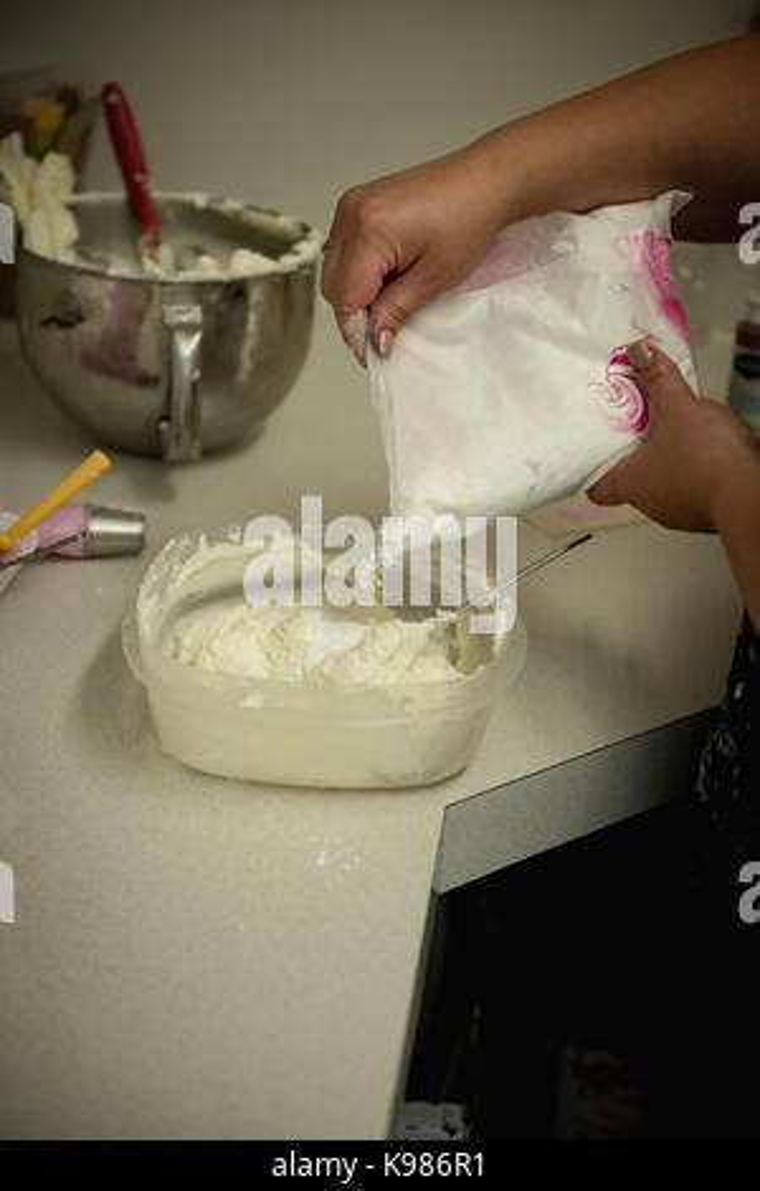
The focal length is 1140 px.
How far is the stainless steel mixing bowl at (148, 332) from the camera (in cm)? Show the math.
Edges: (14, 315), (315, 315)
True span ~ 24.4 cm
Apparent span = 315 - 14 = 301 px
Distance = focal length * true span / apparent span = 1140 * 24.4 / 301 = 92.4 cm
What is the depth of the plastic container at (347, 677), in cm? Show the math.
Edges: (123, 626), (485, 728)
True span ~ 21.0 cm
Apparent span = sqrt((485 - 123)**2 + (728 - 626)**2) = 376 px
Distance = focal length * true span / apparent span = 1140 * 21.0 / 376 = 63.7 cm
